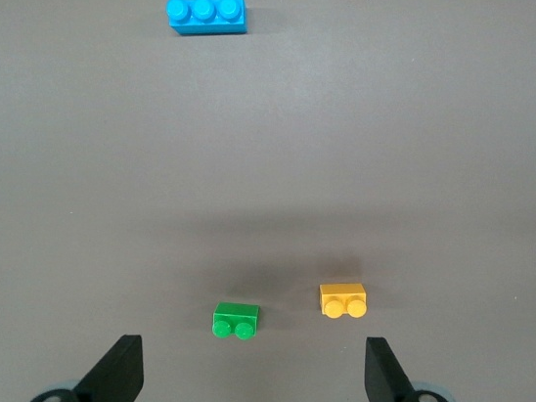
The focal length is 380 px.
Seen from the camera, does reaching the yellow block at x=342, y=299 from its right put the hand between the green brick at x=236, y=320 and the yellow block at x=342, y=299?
No.
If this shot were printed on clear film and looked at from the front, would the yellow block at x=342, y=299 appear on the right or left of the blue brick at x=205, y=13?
Right.
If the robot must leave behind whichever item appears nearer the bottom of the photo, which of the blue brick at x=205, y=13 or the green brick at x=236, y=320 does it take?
The blue brick.
